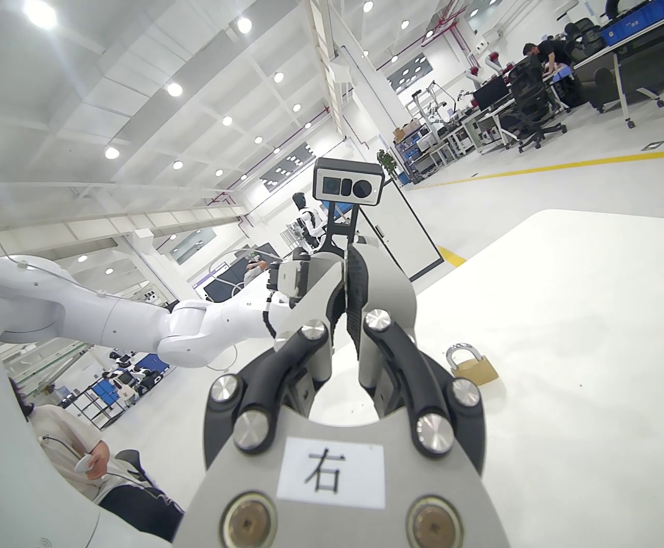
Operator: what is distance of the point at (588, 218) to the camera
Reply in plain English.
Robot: Relative to the camera, the point at (588, 218) sits at a depth of 0.38 m.
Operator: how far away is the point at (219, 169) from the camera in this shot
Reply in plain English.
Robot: The point at (219, 169) is at a depth of 5.90 m.
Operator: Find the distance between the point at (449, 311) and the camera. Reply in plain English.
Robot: In camera coordinates, the point at (449, 311) has a depth of 0.44 m.
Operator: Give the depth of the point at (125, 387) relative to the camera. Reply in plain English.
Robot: By my estimate, the point at (125, 387) is 4.70 m from the camera.
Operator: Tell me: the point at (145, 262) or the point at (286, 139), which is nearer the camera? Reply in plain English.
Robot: Looking at the point at (145, 262) and the point at (286, 139), what sits nearer the lens is the point at (145, 262).
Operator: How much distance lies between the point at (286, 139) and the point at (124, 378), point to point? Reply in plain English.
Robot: The direct distance between the point at (286, 139) and the point at (124, 378) works out to 6.45 m.
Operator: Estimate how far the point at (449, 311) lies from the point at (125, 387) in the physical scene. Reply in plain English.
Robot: As the crow flies, the point at (125, 387) to the point at (449, 311) is 6.37 m.
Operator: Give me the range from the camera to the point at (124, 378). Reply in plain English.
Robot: The depth of the point at (124, 378) is 4.72 m.
